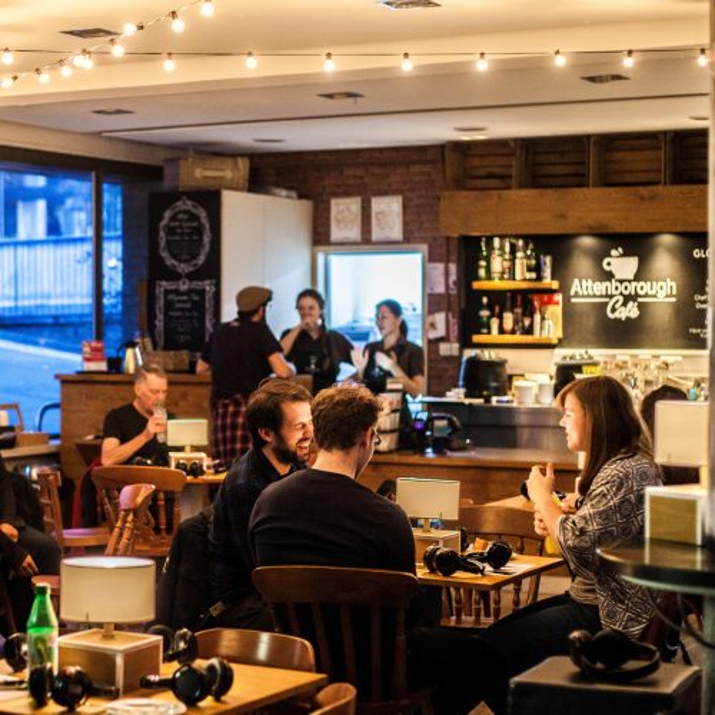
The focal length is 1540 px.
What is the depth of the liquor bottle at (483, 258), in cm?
1230.5
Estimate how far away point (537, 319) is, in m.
12.188
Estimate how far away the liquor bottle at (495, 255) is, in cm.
1222.7
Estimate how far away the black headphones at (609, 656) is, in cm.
342.0
